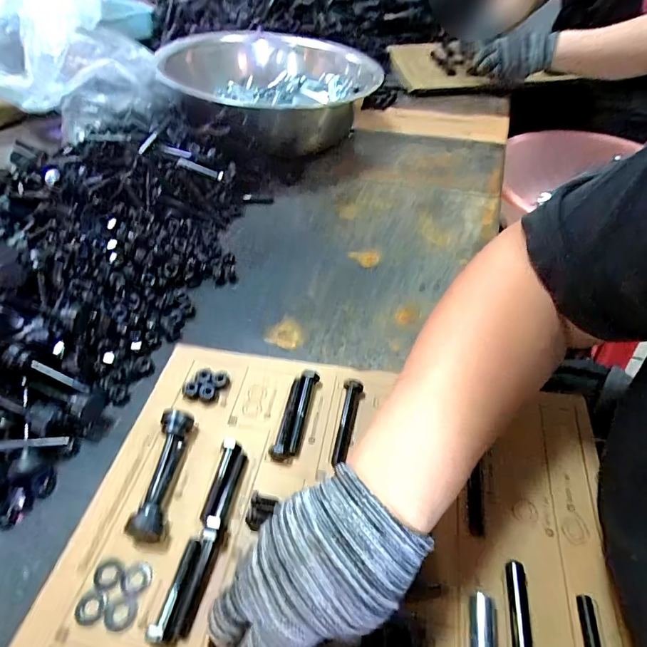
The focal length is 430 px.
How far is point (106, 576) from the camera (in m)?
0.293
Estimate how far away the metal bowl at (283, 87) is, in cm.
74.4
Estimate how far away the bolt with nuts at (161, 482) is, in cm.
33.4
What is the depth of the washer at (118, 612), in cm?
28.0
